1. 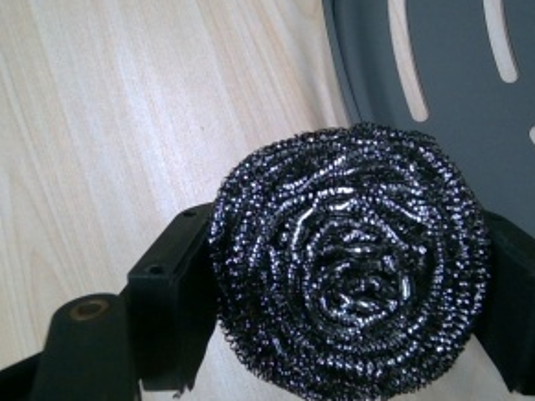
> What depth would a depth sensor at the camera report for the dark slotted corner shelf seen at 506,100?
16.2 cm.
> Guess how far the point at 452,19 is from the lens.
16.7 cm.
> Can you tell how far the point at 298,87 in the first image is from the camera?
18.2 cm.
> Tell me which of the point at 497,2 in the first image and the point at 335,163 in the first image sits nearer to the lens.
The point at 335,163 in the first image.
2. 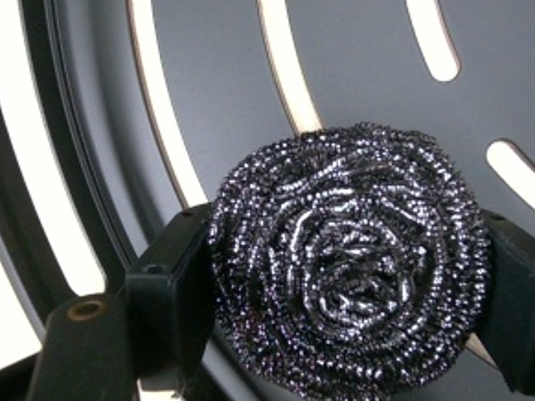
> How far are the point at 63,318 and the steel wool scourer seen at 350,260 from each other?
4.7 cm.
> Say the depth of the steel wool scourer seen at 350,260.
6.0 cm.
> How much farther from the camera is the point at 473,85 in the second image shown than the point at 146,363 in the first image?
3.6 cm.
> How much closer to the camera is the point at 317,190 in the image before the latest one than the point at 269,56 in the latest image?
5.5 cm.
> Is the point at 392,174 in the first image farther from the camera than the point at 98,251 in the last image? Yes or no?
No.
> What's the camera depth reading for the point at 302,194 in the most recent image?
6.3 cm.
